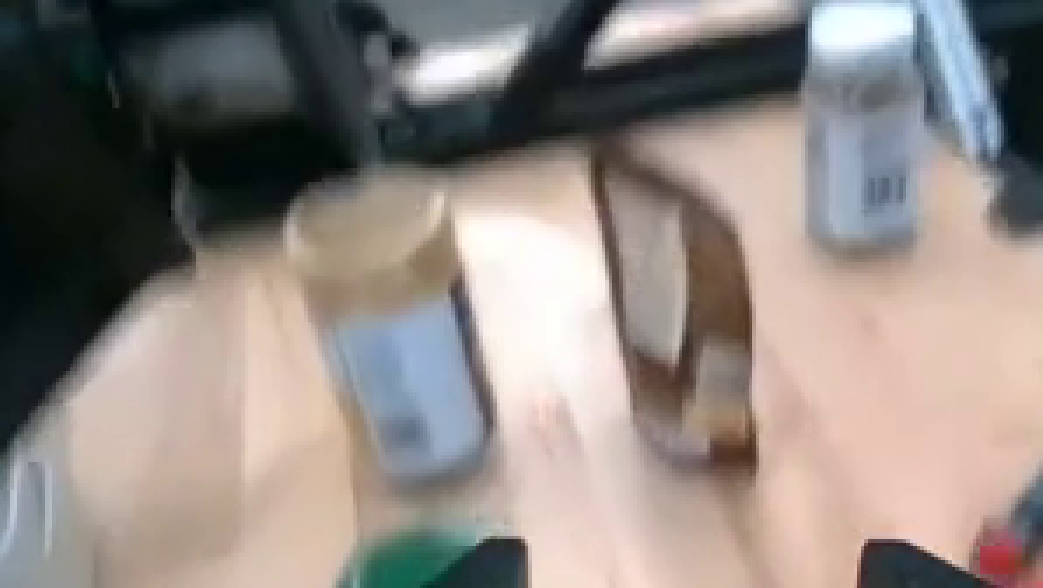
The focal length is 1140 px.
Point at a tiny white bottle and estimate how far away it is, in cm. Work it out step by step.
Location: (862, 29)
Edges: (806, 120), (925, 120)
Apparent span = 925 − 806 = 119 px
Actual span ≈ 5.2 cm
Depth = focal length × actual span ÷ apparent span = 1140 × 5.2 ÷ 119 = 49.8 cm
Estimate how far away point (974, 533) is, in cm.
39.3
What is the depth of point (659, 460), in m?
0.443
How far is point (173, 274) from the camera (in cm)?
18.4
